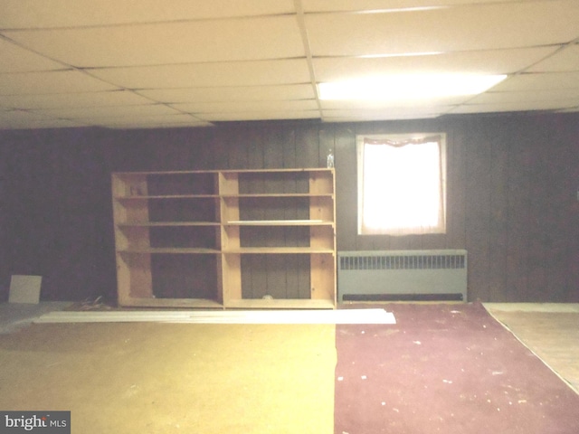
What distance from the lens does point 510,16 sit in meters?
1.61

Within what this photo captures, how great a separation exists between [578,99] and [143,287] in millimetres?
4859

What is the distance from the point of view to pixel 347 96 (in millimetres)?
3180

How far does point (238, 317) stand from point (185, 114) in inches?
82.7

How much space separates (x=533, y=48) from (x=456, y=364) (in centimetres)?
223

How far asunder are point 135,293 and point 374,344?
9.64 ft

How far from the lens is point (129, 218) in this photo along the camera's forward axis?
15.4ft

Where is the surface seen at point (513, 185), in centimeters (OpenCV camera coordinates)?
(250, -35, 442)

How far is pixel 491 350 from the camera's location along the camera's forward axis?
325cm

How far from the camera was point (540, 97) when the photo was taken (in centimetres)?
330

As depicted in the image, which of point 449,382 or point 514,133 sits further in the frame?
point 514,133

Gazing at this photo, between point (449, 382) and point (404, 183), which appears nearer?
point (449, 382)

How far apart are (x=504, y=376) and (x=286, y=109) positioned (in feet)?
9.08

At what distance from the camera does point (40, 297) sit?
4.96 m

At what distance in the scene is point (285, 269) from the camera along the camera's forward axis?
4.68 meters

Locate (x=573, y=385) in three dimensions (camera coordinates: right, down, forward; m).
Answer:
(1.92, 1.14, 2.68)

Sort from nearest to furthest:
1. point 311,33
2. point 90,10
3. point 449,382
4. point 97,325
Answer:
point 90,10, point 311,33, point 449,382, point 97,325

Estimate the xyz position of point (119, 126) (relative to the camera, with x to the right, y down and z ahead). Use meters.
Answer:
(-1.88, -1.01, 4.38)

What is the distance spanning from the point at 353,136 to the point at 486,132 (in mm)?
1466

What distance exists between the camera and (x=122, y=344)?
354 cm

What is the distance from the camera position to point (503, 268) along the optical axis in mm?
4500

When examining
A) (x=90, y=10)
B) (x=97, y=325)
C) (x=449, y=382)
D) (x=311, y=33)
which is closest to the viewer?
(x=90, y=10)

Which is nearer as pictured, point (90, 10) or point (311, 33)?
point (90, 10)
